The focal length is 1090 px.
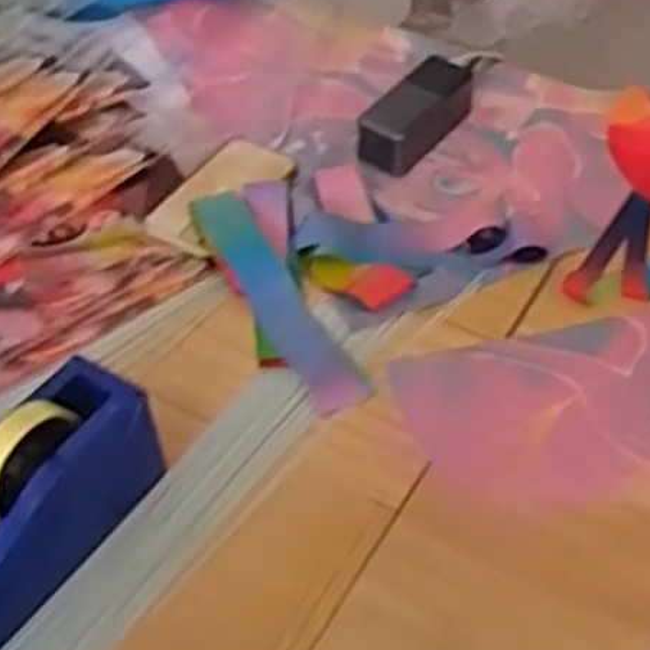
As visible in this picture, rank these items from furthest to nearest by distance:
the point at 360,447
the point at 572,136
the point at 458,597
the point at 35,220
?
the point at 572,136, the point at 35,220, the point at 360,447, the point at 458,597

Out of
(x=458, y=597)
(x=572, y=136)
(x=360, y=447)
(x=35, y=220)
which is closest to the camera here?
(x=458, y=597)

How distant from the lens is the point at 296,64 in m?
1.12

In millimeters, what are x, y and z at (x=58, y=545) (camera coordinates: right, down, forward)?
(-172, 143, 715)

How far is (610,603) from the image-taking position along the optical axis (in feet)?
2.38

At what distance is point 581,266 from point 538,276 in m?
0.04

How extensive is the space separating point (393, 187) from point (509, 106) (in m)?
0.16

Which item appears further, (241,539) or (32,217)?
(32,217)

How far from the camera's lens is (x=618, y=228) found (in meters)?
0.96

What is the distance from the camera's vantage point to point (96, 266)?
92.1cm

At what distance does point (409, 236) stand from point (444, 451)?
0.749 ft

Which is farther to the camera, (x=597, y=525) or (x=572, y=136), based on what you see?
(x=572, y=136)

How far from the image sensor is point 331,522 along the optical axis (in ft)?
2.54

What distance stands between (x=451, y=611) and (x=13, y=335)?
40.2cm

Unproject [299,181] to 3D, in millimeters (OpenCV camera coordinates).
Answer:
(-22, -130, 998)

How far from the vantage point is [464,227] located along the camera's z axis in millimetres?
943

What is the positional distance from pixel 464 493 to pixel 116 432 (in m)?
0.25

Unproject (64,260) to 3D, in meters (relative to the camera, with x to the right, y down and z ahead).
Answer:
(-0.214, -0.053, 0.915)

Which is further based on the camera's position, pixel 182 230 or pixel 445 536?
pixel 182 230

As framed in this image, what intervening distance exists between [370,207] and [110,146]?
0.774 feet

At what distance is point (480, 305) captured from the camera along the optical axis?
90.4 cm

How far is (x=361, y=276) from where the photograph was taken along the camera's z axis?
0.92 metres

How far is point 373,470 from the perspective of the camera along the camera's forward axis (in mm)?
802
